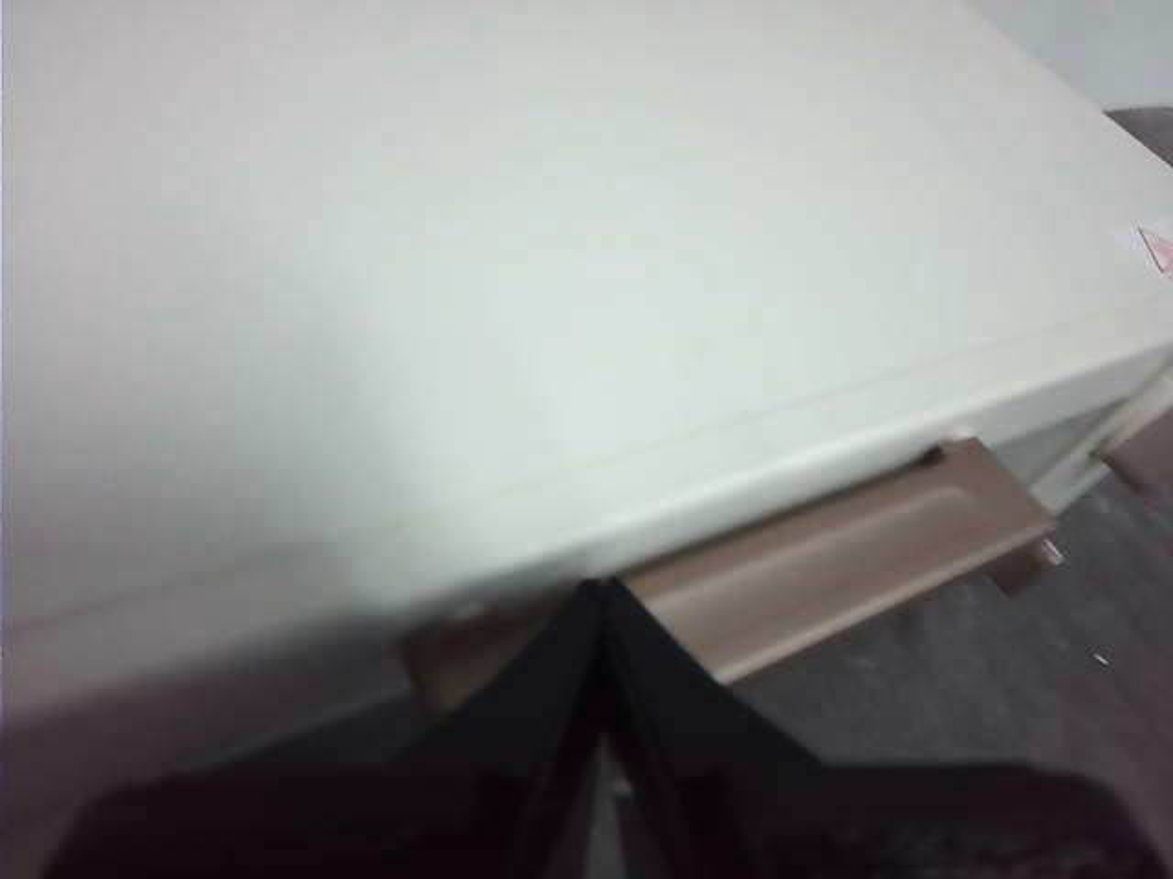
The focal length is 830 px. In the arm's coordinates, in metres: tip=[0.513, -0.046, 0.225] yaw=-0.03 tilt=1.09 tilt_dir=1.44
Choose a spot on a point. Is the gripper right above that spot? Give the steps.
Point: pixel (594, 596)
Where the gripper would land: (601, 654)
Offset right in the image ≈ -0.003 m
Offset up in the image ≈ 0.004 m
Image right, in the arm's axes = (cos(yaw), sin(yaw)) = (cos(-0.03), sin(-0.03)) = (1.000, -0.030)
Image up, in the arm's axes = (-sin(yaw), cos(yaw)) = (0.030, 1.000)
Move = offset right × image right + offset up × image up = -0.003 × (1.000, -0.030) + 0.004 × (0.030, 1.000) = (-0.003, 0.004) m
Target = tip + move = (0.513, -0.046) + (-0.003, 0.004) = (0.510, -0.042) m
Distance to move = √((-0.003)² + 0.004²) = 0.005 m
Lined up (within 0.02 m)? 0.005 < 0.02, so yes
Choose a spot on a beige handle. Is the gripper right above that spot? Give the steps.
Beige handle: pixel (845, 559)
Where the gripper would land: (601, 654)
Offset right in the image ≈ 0.050 m
Offset up in the image ≈ 0.031 m
Image right, in the arm's axes = (cos(yaw), sin(yaw)) = (cos(-0.03), sin(-0.03)) = (1.000, -0.030)
Image up, in the arm's axes = (-sin(yaw), cos(yaw)) = (0.030, 1.000)
Move = offset right × image right + offset up × image up = 0.050 × (1.000, -0.030) + 0.031 × (0.030, 1.000) = (0.051, 0.029) m
Target = tip + move = (0.513, -0.046) + (0.051, 0.029) = (0.564, -0.017) m
Distance to move = √(0.051² + 0.029²) = 0.059 m
Lined up (within 0.02 m)? 0.059 ≥ 0.02, so no
